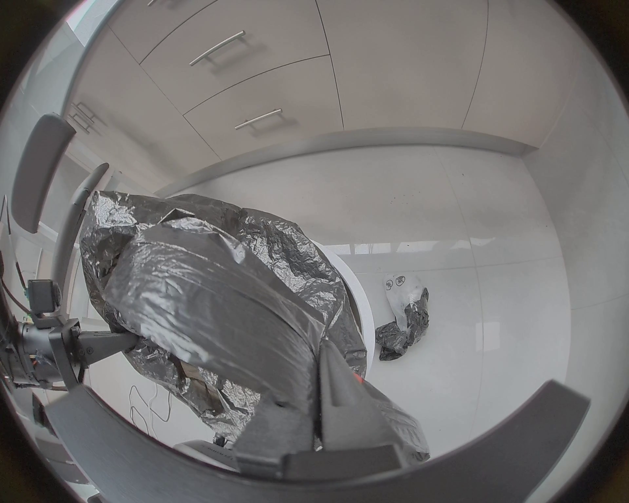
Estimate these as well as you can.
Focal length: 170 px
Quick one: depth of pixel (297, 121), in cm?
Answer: 41.7 cm
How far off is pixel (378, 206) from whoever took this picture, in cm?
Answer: 45.6 cm
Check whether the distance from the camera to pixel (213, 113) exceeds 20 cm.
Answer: Yes
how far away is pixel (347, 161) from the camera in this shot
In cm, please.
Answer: 53.7 cm
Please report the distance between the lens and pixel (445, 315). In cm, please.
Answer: 32.6 cm
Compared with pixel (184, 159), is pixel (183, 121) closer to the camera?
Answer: Yes
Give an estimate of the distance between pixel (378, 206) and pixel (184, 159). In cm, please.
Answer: 72.7 cm
